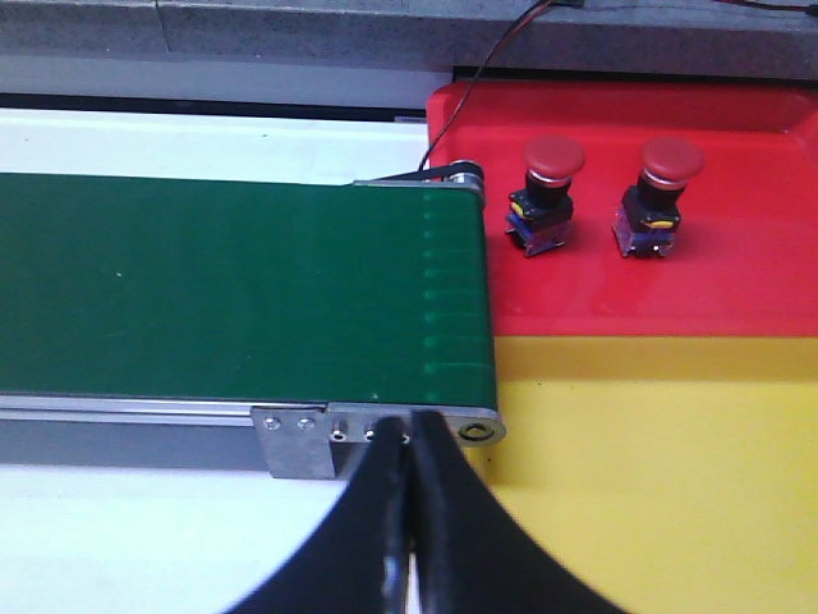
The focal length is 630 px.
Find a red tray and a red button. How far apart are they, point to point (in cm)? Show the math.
Red tray: pixel (739, 275), depth ≈ 42.2 cm
Red button: pixel (555, 156), depth ≈ 38.1 cm
Offset in the image plane ≈ 14.9 cm
Depth offset = 42.2 - 38.1 = 4.1 cm
Distance = sqrt(offset in the image plane^2 + depth offset^2) = sqrt(14.9^2 + 4.1^2) = 15.5 cm
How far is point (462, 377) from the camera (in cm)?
28.8
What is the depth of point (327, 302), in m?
0.316
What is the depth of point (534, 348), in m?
0.355
